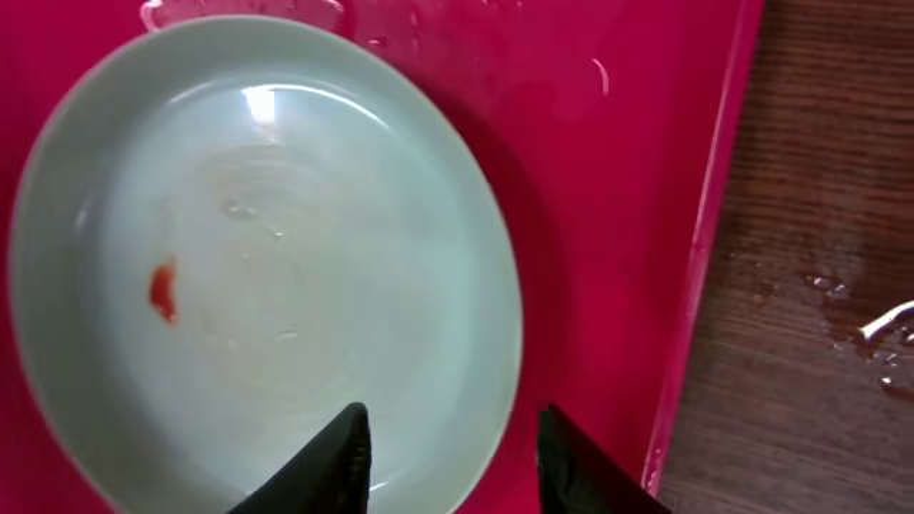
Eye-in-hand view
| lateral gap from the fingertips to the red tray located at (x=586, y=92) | Right by 4.0 cm |
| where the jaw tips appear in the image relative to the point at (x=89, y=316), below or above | Below |
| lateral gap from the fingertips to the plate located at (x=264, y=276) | Left by 6.9 cm |
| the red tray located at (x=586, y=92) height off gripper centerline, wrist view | Up by 5.8 cm |
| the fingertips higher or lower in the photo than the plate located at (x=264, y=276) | Lower |
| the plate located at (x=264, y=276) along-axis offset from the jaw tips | 7.7 cm |
